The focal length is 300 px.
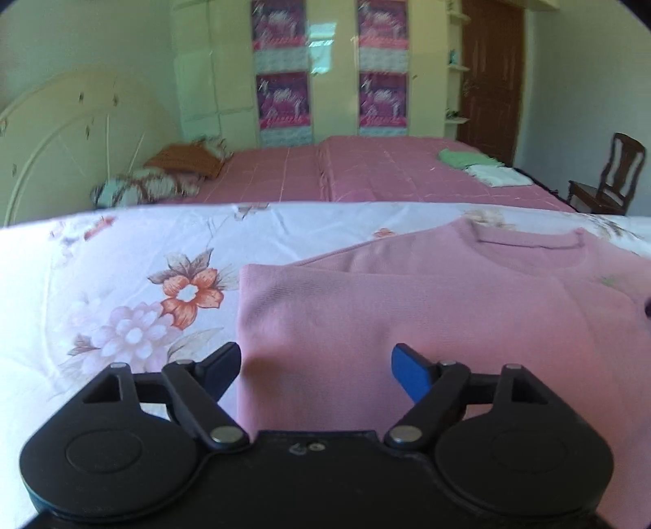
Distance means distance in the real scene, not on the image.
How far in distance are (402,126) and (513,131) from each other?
1.515 m

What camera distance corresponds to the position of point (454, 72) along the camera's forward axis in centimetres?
208.7

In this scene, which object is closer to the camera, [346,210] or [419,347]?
[419,347]

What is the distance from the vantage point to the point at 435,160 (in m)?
1.268

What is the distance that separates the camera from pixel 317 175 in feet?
4.054

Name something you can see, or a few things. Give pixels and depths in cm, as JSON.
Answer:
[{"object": "pink ribbed knit sweater", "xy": [407, 309], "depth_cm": 19.1}, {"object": "pink checked cover", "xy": [387, 175], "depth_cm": 109.9}, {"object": "white folded cloth", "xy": [480, 167], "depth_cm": 116.9}, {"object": "white floral bedsheet", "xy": [134, 285], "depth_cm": 22.0}]

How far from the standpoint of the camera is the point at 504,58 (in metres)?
1.954

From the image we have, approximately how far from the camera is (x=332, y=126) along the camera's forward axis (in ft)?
6.714

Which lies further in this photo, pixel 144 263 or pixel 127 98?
pixel 127 98

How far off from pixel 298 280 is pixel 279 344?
0.056 m

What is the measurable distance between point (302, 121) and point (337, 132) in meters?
0.275

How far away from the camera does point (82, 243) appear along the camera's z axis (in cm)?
26.0

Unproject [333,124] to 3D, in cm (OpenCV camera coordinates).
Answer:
(11.2, -112.4, 203.8)

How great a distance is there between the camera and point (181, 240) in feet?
0.877

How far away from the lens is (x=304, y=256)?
24.3 cm

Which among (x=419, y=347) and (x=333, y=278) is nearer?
(x=419, y=347)

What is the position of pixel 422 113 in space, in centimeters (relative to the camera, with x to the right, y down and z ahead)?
(80.5, -127.0, 200.7)

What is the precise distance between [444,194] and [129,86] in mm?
1565
